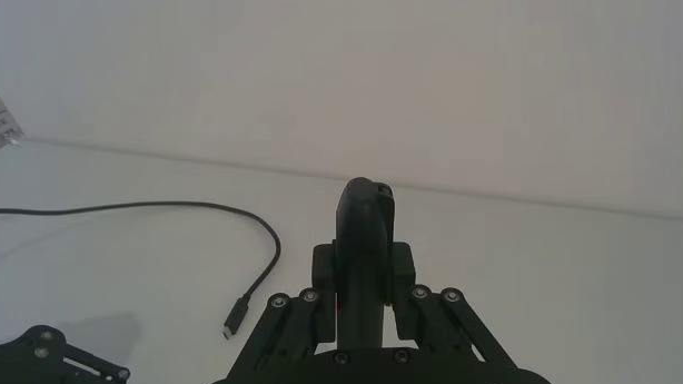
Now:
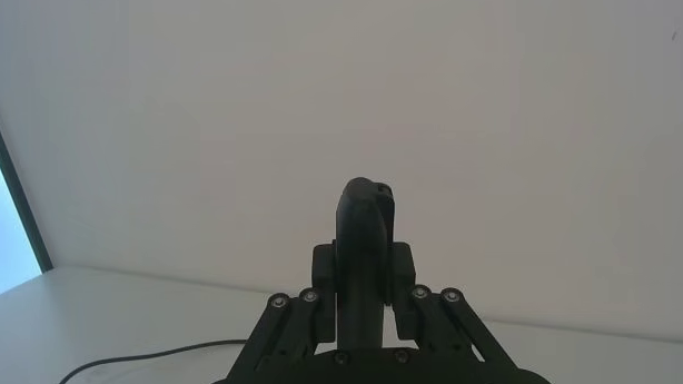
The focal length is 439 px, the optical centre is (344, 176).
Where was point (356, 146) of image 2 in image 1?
[309, 8]
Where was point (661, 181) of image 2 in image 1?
[570, 68]
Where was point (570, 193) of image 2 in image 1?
[497, 73]
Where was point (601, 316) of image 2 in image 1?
[502, 186]
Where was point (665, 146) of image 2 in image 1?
[579, 37]
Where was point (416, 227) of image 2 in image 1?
[356, 97]
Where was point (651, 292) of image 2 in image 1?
[543, 165]
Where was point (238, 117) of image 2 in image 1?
out of view
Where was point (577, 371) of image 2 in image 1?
[482, 221]
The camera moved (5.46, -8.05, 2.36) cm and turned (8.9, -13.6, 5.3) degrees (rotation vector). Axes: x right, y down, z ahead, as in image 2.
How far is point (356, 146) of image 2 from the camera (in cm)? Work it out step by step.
Match in image 1: (309, 8)
Lens distortion: small
With the camera's turn undone = (309, 8) rotated by (-8.9, 13.6, -5.3) degrees = (401, 81)
Parallax in y = 81 − 146 = -65 px
Pixels from centre = 81 − 176 = -95 px
Depth = (focal length × move down − pixels from centre × move ahead) ÷ parallax = (439 × (-8.05) − (-95) × 2.36) ÷ (-65) = (-3533.95 − (-224.2)) ÷ (-65) = -3309.75 ÷ (-65) = 50.9 cm
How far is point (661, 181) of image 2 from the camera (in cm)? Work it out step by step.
Match in image 1: (570, 68)
Lens distortion: small
With the camera's turn undone = (570, 68) rotated by (-8.9, 13.6, -5.3) degrees = (702, 98)
Parallax in y = 98 − 181 = -83 px
Pixels from centre = 98 − 176 = -78 px
Depth = (focal length × move down − pixels from centre × move ahead) ÷ parallax = (439 × (-8.05) − (-78) × 2.36) ÷ (-83) = (-3533.95 − (-184.08)) ÷ (-83) = -3349.87 ÷ (-83) = 40.4 cm
